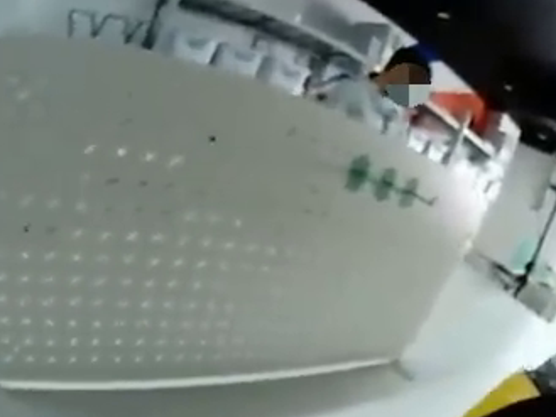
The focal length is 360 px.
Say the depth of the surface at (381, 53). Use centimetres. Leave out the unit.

258.6

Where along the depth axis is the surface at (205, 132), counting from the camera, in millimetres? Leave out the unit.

317

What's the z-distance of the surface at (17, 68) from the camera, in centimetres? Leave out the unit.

21.7

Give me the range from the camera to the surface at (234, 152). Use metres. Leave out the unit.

0.337

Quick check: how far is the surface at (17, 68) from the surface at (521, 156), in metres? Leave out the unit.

5.978

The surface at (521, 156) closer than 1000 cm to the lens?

yes

